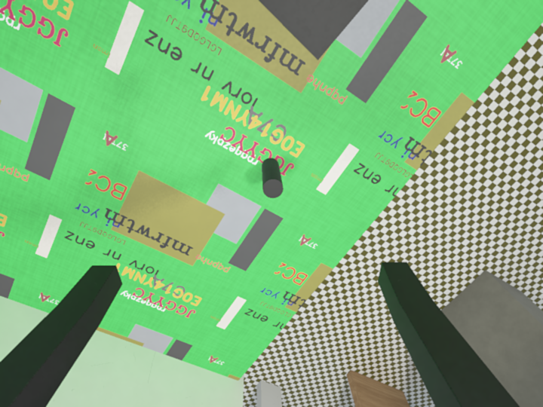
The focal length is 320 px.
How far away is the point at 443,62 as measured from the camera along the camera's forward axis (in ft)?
1.20

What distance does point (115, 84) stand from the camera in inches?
14.24

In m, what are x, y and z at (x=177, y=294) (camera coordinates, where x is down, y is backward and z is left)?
(0.142, -0.498, 0.146)

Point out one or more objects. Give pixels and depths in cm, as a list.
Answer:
- cylinder [271,179]: 34.1 cm

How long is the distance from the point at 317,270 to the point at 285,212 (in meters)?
0.11

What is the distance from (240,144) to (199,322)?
0.31 meters

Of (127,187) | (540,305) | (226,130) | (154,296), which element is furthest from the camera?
(540,305)

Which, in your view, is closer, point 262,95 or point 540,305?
point 262,95

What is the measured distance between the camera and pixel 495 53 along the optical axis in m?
0.36

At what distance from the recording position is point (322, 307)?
140.4 centimetres

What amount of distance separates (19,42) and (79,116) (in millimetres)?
89

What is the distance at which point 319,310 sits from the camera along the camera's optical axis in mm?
1411

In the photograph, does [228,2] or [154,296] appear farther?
[154,296]

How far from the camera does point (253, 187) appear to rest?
0.42 meters

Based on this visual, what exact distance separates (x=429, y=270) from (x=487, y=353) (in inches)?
13.65

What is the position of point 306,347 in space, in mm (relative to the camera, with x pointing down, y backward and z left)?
(678, -1508, -166)

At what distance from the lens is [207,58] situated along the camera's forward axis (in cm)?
35.4

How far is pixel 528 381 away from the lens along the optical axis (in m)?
1.04
